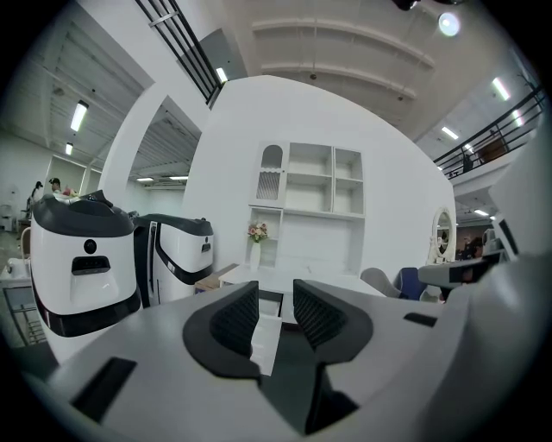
<question>Which one is closer to the lens, pixel (166, 225) or pixel (262, 162), in this image?</question>
<answer>Pixel (166, 225), by the look of it.</answer>
<question>Estimate depth: pixel (347, 309).</question>
<answer>0.060 m, roughly.</answer>
<question>Of pixel (342, 268) and pixel (189, 188), which has the smaller depth?</question>
<answer>Closer: pixel (342, 268)</answer>
<question>Assess if pixel (287, 173) is at a larger distance from the camera than pixel (219, 192).</question>
<answer>no</answer>
<question>how far away is pixel (342, 268) from pixel (189, 188)</question>
<answer>The distance is about 2.040 m.</answer>
